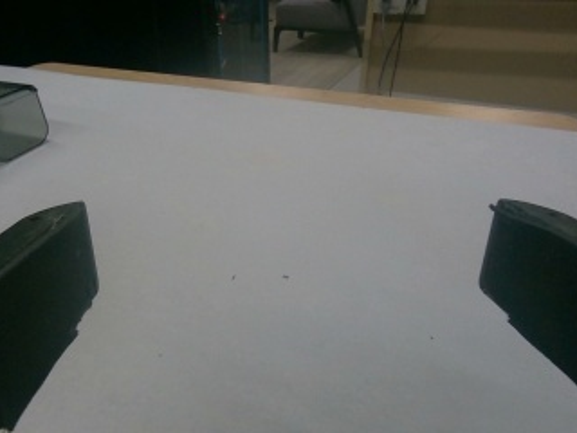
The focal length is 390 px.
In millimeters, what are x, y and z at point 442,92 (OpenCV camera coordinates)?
(552, -445, 1451)

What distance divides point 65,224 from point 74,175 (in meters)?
0.251

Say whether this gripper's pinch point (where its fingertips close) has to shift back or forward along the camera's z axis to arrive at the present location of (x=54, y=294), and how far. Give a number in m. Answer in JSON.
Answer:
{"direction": "back", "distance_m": 0.043}

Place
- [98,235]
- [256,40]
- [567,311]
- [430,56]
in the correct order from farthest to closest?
[256,40]
[430,56]
[98,235]
[567,311]

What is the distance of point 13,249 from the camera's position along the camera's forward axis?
6.3 centimetres

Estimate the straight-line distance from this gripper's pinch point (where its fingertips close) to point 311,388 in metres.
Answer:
0.070

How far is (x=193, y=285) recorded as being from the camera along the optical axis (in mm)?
196

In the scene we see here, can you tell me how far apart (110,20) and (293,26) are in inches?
74.76

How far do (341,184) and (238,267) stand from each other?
0.104m

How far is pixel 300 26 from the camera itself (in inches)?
108.77

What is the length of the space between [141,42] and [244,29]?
71.6cm

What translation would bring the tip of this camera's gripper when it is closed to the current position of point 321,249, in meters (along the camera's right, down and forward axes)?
(0.018, 0.012, 0.105)

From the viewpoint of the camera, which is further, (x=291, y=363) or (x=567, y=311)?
(x=291, y=363)

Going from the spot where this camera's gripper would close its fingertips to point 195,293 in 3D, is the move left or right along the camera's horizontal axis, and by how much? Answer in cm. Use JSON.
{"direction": "left", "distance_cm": 4.6}

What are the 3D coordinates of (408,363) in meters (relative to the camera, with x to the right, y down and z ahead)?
(0.047, 0.058, 0.159)

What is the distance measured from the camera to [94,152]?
32.4cm

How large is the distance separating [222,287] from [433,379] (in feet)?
0.331

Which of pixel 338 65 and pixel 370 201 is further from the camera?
pixel 338 65

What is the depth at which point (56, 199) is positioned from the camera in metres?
0.265

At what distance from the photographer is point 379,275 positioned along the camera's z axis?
20.1cm

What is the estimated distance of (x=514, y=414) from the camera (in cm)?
14.2

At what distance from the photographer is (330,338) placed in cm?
16.9

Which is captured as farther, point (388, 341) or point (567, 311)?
point (388, 341)

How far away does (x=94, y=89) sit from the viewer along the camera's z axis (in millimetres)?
472

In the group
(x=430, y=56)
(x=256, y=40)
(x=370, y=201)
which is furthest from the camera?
(x=256, y=40)

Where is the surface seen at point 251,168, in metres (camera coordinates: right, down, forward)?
(-0.028, -0.036, 0.297)

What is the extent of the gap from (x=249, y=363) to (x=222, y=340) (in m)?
0.017
